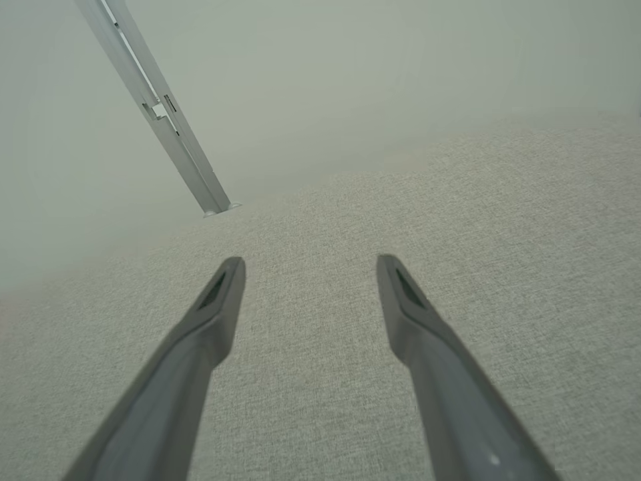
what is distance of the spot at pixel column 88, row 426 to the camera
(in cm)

22.4

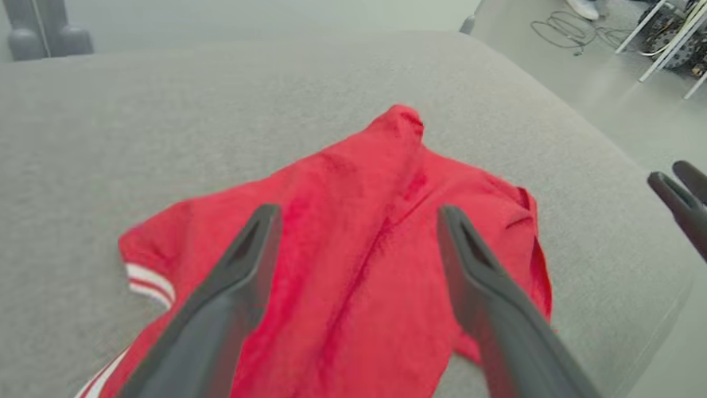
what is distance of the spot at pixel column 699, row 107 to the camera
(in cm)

205.7

